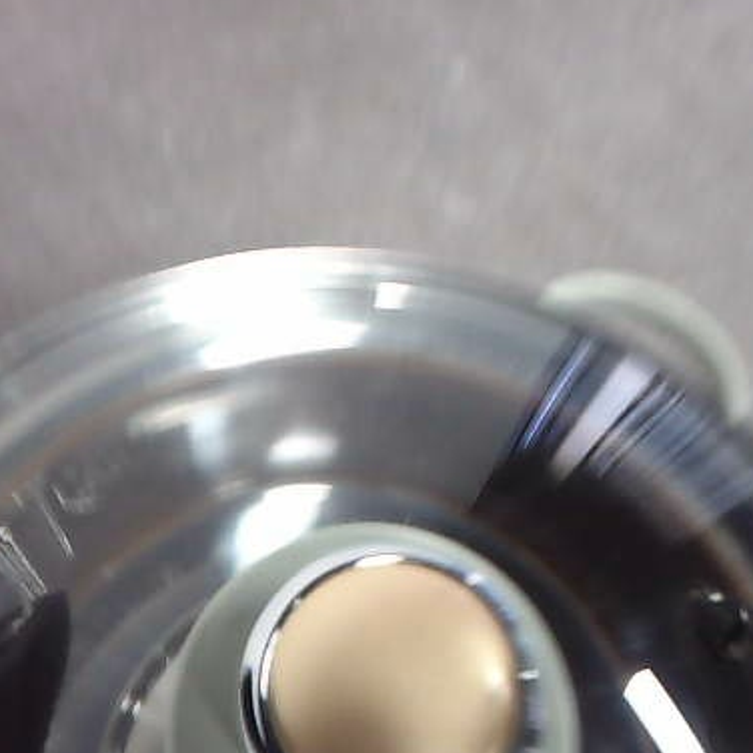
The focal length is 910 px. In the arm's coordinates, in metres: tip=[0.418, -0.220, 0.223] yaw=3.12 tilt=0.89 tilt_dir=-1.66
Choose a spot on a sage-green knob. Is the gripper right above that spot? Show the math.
Sage-green knob: pixel (375, 703)
Going straight down, the gripper lands at: (372, 643)
Error right in the picture ≈ 0.000 m
Error up in the picture ≈ -0.010 m
Picture right, in the arm's axes = (cos(yaw), sin(yaw)) = (cos(3.12), sin(3.12)) = (-1.000, 0.022)
Picture up, in the arm's axes = (-sin(yaw), cos(yaw)) = (-0.022, -1.000)
Move = error right × picture right + error up × picture up = 0.000 × (-1.000, 0.022) + (-0.010) × (-0.022, -1.000) = (0.000, 0.010) m
Target = tip + move = (0.418, -0.220) + (0.000, 0.010) = (0.418, -0.210) m
Length of the move = √(0.000² + 0.010²) = 0.010 m
Lined up (within 0.02 m)? 0.010 < 0.02, so yes
